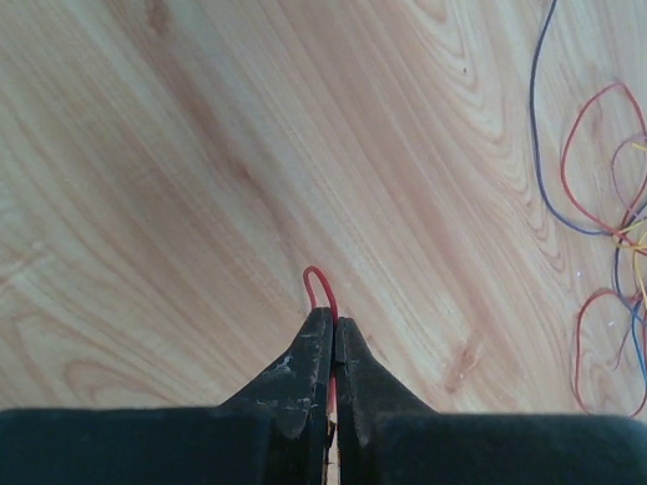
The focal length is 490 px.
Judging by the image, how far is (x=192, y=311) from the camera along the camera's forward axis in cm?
17.1

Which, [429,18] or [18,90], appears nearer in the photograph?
[18,90]

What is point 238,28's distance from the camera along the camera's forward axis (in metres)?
0.173

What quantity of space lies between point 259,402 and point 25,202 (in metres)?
0.104

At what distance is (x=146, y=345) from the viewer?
163 millimetres

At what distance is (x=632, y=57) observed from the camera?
0.324 metres

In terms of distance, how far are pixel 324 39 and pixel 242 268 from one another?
94 millimetres

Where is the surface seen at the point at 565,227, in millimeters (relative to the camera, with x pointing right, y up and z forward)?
(150, 9, 297)

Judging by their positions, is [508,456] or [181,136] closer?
[508,456]

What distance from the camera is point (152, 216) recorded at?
0.530ft

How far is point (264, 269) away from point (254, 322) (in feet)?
0.067

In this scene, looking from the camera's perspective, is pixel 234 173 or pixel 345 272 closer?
pixel 234 173

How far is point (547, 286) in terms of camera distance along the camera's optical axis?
0.956 feet

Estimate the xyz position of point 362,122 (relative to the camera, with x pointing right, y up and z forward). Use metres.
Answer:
(0.016, 0.050, 0.205)

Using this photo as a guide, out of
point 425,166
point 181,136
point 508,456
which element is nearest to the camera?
point 508,456

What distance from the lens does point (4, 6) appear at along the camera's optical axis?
13.6 cm

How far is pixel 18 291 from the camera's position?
0.142 meters

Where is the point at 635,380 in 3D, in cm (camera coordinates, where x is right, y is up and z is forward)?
(24.8, -11.0, 37.4)

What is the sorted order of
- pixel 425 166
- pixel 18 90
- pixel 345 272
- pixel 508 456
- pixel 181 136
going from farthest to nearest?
pixel 425 166
pixel 345 272
pixel 181 136
pixel 18 90
pixel 508 456

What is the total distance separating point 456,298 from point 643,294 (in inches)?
8.45

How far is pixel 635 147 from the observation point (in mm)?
338

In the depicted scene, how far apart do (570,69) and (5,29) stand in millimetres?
279

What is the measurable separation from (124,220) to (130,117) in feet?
0.106
